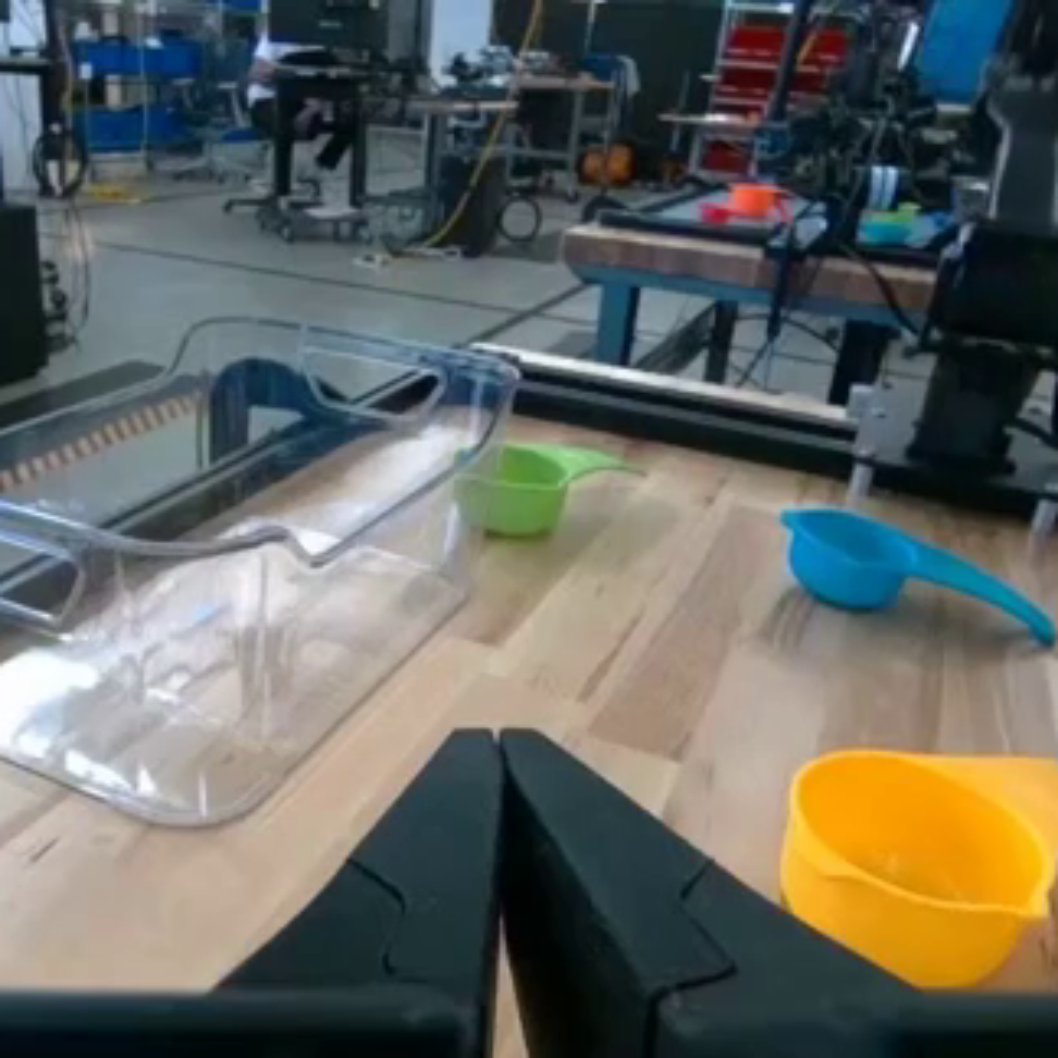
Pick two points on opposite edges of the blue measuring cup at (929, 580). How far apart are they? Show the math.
Actual span: about 11.9 cm
Edges: (790, 546), (1041, 608)
Span in the image = sqrt((1041 - 790)^2 + (608 - 546)^2) = 259 px
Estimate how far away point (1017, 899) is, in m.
0.292
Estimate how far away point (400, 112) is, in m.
4.512
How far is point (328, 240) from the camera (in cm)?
445.9
